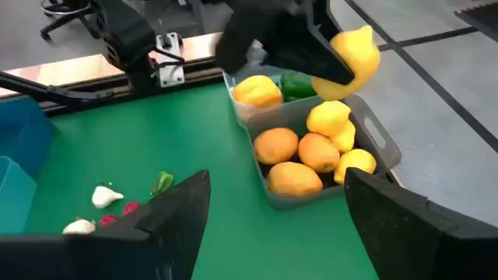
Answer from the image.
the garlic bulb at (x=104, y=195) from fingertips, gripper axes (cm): left by 24, down by 17 and forward by 24
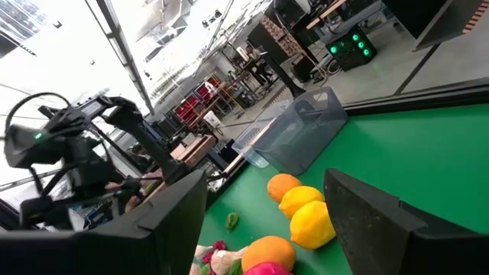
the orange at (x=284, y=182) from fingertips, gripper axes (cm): right by 6, down by 18 and forward by 29
